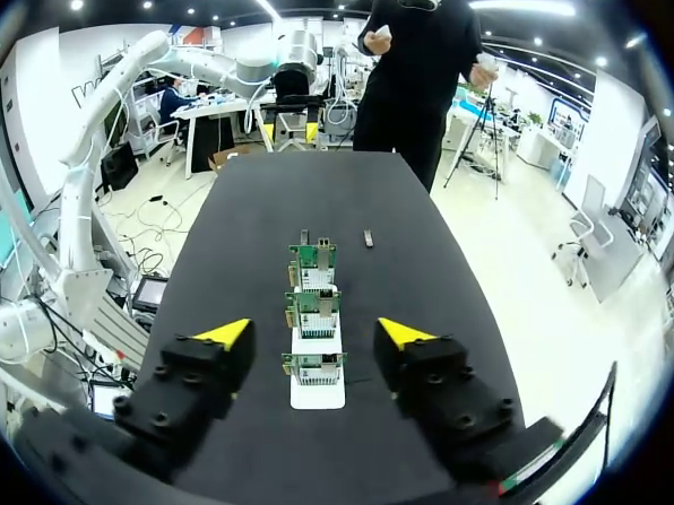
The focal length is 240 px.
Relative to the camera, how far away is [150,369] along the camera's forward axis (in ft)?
0.965

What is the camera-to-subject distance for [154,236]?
1.531 metres

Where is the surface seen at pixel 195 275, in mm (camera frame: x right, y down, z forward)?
(-304, 53, 450)

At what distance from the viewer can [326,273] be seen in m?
0.359

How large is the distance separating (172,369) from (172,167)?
3149mm

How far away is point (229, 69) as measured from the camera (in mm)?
464

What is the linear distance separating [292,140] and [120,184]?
2.282m

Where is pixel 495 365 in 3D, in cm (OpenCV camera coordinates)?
(29.1, 21.0, 32.9)

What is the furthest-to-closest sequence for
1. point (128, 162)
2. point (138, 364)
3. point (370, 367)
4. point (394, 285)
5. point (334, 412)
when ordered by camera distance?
1. point (128, 162)
2. point (138, 364)
3. point (394, 285)
4. point (370, 367)
5. point (334, 412)

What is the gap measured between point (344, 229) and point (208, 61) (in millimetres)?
625

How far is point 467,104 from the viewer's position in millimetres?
2193

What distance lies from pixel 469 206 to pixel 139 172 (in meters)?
3.998

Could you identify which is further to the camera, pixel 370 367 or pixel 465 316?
pixel 465 316

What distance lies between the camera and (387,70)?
744mm

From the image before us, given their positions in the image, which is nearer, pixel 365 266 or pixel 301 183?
pixel 365 266

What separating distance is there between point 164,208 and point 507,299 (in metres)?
2.931

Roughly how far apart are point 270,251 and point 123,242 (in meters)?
1.938

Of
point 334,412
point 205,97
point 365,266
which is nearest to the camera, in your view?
point 334,412

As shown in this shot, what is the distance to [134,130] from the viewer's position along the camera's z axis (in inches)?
84.97

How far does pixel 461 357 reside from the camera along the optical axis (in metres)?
0.080

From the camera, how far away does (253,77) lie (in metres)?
0.461

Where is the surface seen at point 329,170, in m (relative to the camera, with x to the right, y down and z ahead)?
(-0.022, -0.268, 0.747)

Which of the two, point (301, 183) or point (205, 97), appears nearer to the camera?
point (301, 183)
